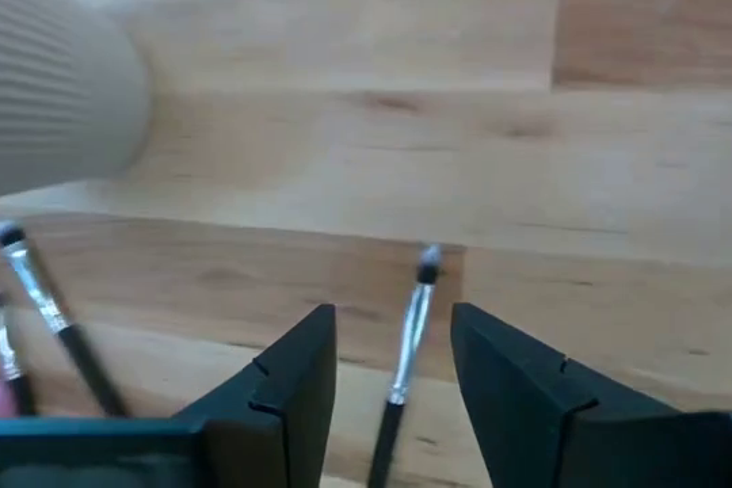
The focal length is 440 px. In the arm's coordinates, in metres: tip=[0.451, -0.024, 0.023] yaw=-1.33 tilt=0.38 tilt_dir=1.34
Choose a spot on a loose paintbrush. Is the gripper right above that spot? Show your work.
Loose paintbrush: pixel (404, 355)
Spot straight below the gripper: (426, 286)
Error right in the picture ≈ -0.006 m
Error up in the picture ≈ -0.024 m
Picture right, in the arm's axes = (cos(yaw), sin(yaw)) = (cos(-1.33), sin(-1.33)) = (0.238, -0.971)
Picture up, in the arm's axes = (-sin(yaw), cos(yaw)) = (0.971, 0.238)
Move = error right · picture right + error up · picture up = -0.006 · (0.238, -0.971) + (-0.024) · (0.971, 0.238) = (-0.025, 0.000) m
Target = tip + move = (0.451, -0.024) + (-0.025, 0.000) = (0.426, -0.024) m
Length of the move = √((-0.025)² + 0.000²) = 0.025 m
Lined up (within 0.02 m)? 0.025 ≥ 0.02, so no
